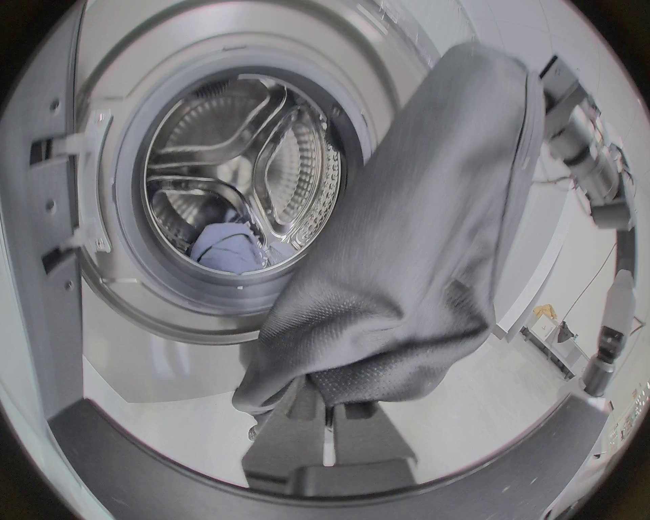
Looking at the point at x=214, y=322 and the point at x=343, y=164, what sits nearer the lens is the point at x=214, y=322.
As far as I can tell, the point at x=294, y=213 is 54.8 cm from the camera.
Along the camera's viewing axis, the point at x=234, y=304 is 23.0 cm out.
The point at x=179, y=347 and the point at x=343, y=164 sit about 38.3 cm from each other.
Seen from the camera, the point at x=200, y=144 lies further off than the point at x=179, y=347 by about 9.9 cm.
Going straight from the point at x=294, y=213 to the point at x=214, y=322 covers 41.1 cm.
The distance from the camera to the point at x=254, y=182 is 41.3 cm.
The Euclidean distance from the point at x=254, y=182 to the point at x=200, y=144 measures 16.2 cm.
